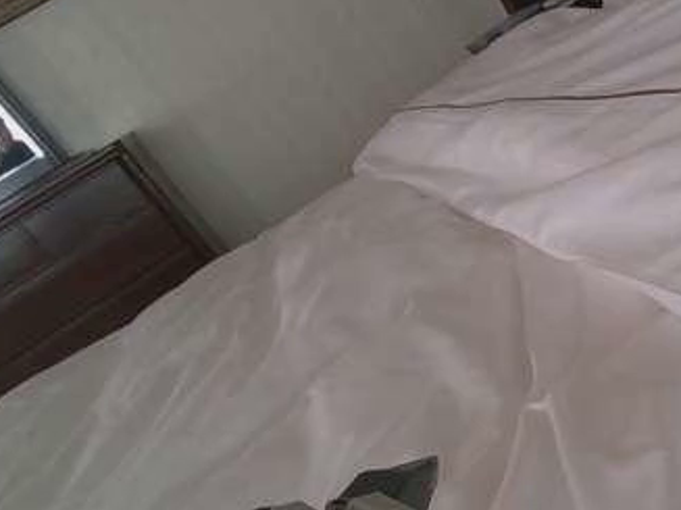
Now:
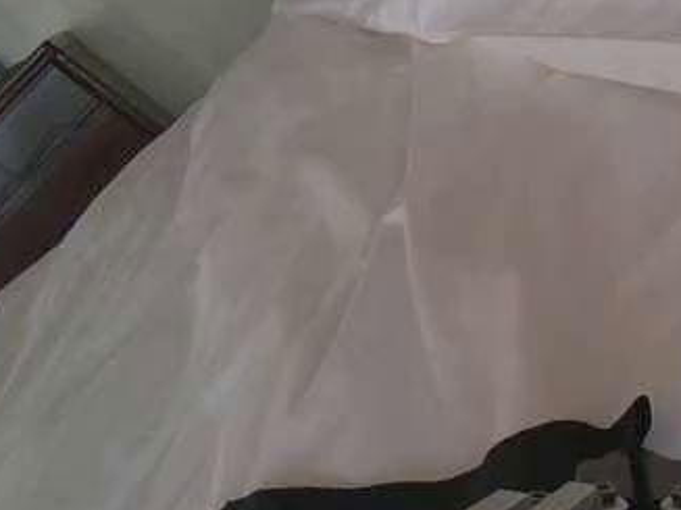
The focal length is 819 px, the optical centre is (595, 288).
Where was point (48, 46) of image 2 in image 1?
[118, 145]
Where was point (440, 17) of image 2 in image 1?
[565, 240]
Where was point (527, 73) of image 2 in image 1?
[642, 306]
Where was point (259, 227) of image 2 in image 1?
[379, 378]
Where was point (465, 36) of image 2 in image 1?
[587, 262]
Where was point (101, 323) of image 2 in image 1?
[199, 430]
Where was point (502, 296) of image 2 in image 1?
[645, 488]
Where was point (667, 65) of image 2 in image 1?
out of view
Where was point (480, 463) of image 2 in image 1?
out of view
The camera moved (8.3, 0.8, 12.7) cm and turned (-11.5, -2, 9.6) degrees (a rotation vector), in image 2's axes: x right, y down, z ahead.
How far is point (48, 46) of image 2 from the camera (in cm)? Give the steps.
Same point in image 1: (118, 145)
Lens distortion: too large to triangulate
Depth ≈ 245.5 cm
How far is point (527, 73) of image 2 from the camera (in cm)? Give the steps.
Same point in image 1: (642, 306)
Lens distortion: small
Corrected for the turn = (642, 306) rotated by (11.5, 2, -9.6) degrees = (660, 130)
Disparity in x = 660 − 527 = 133 px
Pixels from centre = 660 − 595 = 65 px
Depth = (focal length × move right − pixels from centre × move ahead) / disparity = (819 × 8.3 − 65 × 12.7) / 133 = (6797.7 − 825.5) / 133 = 5972.2 / 133 = 44.9 cm
